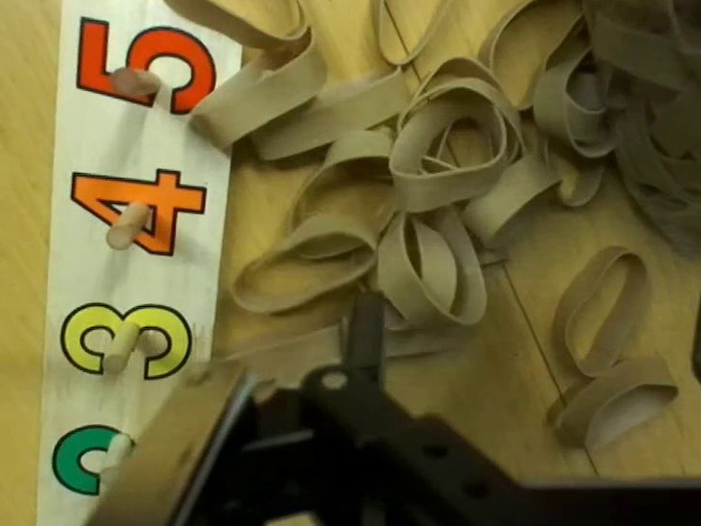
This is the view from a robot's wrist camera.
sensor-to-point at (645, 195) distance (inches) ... 10
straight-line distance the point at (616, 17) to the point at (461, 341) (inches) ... 5
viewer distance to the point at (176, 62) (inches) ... 9
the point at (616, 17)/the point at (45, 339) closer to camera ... point at (616, 17)
